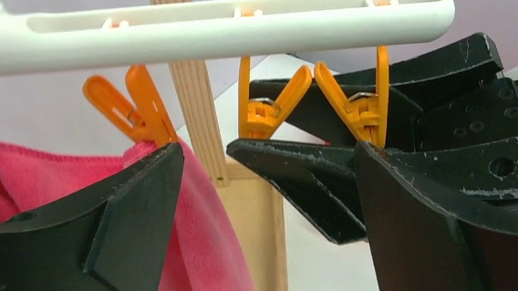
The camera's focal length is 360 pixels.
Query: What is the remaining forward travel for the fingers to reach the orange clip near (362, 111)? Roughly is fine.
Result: 1 in
